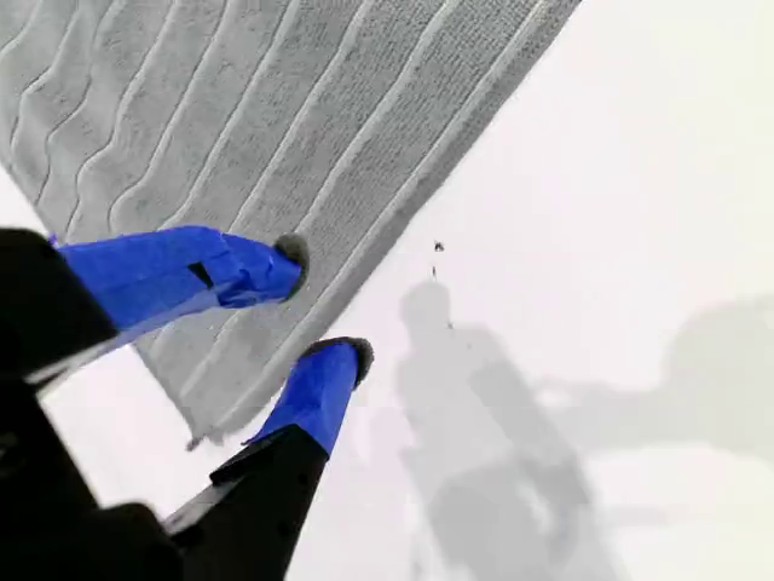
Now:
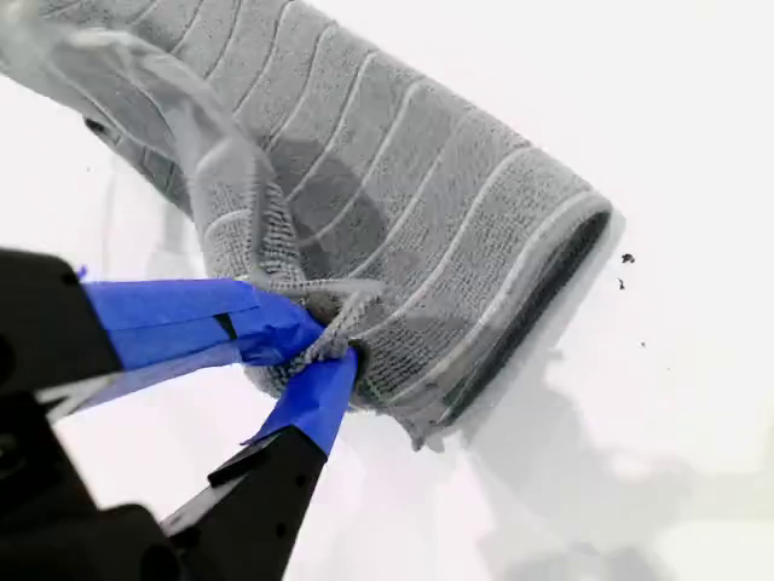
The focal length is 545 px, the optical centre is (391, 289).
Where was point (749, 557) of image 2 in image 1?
[521, 469]
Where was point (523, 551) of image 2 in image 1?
[353, 476]
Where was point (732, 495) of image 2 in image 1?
[508, 418]
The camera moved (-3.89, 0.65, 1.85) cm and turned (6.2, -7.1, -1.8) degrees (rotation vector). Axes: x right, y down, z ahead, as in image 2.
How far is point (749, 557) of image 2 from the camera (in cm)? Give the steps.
In image 1: (521, 469)
Lens distortion: small
With the camera's turn undone = (521, 469) rotated by (-6.2, 7.1, 1.8) degrees = (595, 551)
Parallax in x = 595 - 749 = -154 px
Pixels from centre = 595 - 391 = 204 px
Depth = (focal length * move right - pixels from centre * move ahead) / parallax = (545 * (-3.89) - 204 * 1.85) / (-154) = (-2120.05 - 377.4) / (-154) = -2497.45 / (-154) = 16.2 cm
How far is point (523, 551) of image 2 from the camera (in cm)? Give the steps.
In image 1: (353, 476)
Lens distortion: small
With the camera's turn undone = (353, 476) rotated by (-6.2, 7.1, 1.8) degrees = (413, 544)
Parallax in x = 413 - 523 = -110 px
Pixels from centre = 413 - 391 = 22 px
Depth = (focal length * move right - pixels from centre * move ahead) / parallax = (545 * (-3.89) - 22 * 1.85) / (-110) = (-2120.05 - 40.7) / (-110) = -2160.75 / (-110) = 19.6 cm
